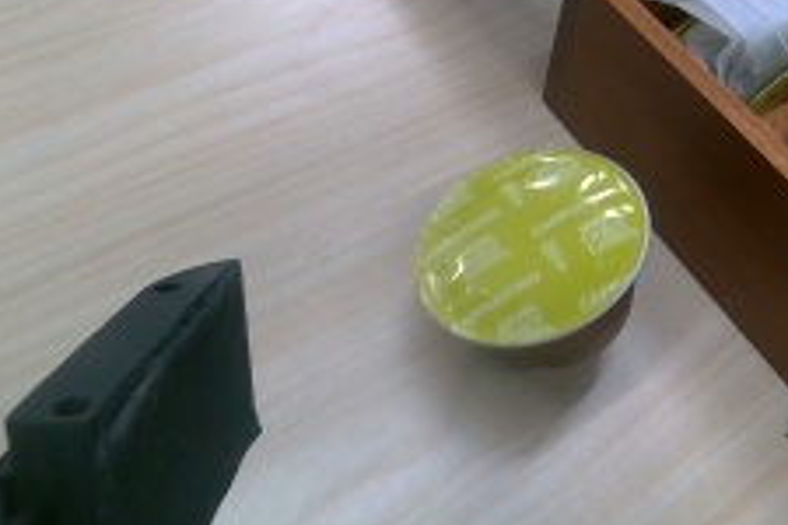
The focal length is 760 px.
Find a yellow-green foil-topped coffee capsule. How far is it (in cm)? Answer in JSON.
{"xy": [530, 250], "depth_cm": 16.7}
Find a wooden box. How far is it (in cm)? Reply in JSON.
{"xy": [723, 159], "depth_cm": 17.7}
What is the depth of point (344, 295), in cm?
19.8
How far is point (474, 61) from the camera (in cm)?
24.5
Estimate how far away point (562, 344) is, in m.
0.17
